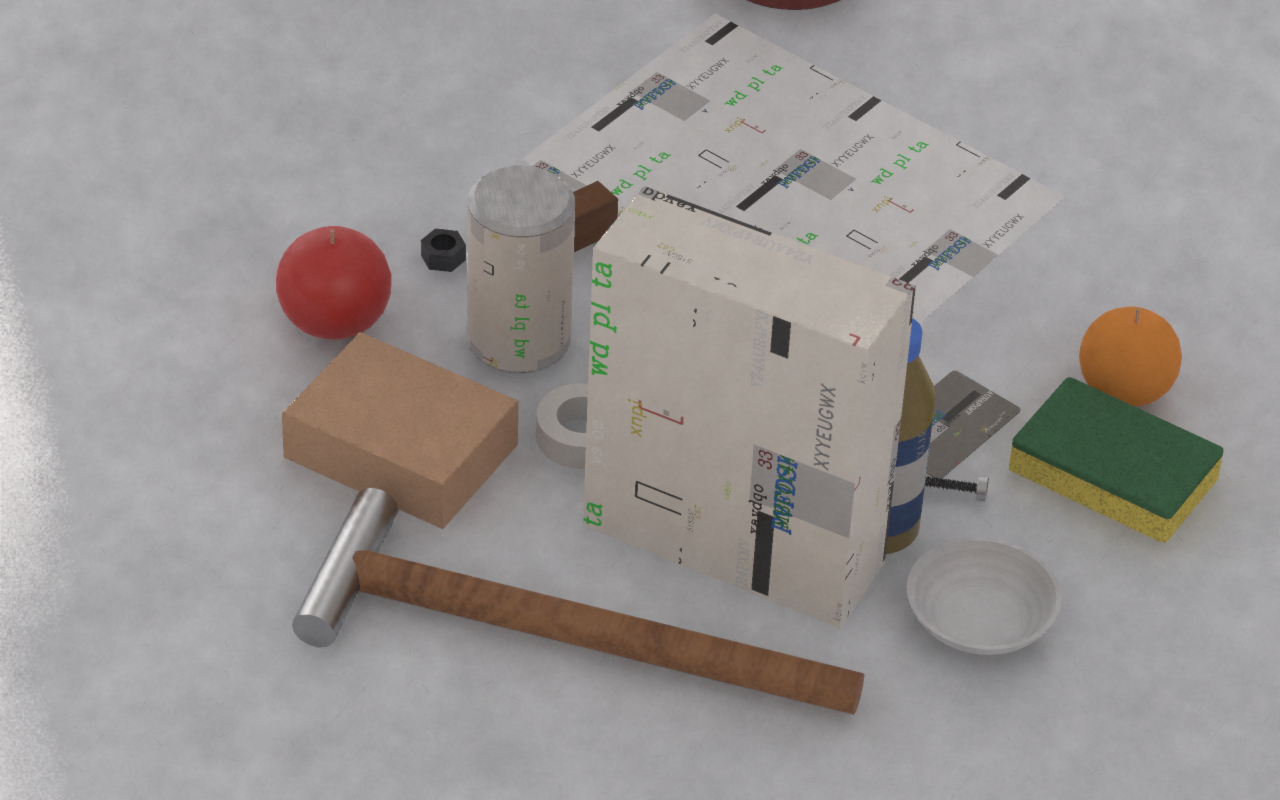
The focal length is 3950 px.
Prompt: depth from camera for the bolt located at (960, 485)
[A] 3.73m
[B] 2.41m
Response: B

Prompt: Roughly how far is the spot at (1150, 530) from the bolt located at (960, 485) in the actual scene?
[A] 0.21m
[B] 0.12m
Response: B

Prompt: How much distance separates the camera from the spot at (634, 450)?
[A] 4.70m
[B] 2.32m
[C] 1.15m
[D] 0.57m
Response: B

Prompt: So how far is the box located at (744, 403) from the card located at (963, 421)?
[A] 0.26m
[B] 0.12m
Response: A

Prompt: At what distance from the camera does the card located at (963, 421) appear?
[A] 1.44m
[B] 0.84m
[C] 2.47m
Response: C

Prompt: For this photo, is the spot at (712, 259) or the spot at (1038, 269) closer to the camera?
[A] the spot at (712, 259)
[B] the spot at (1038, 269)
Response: A

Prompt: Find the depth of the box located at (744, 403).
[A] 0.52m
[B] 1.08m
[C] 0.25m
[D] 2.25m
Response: D

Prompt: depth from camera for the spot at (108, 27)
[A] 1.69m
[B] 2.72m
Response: B

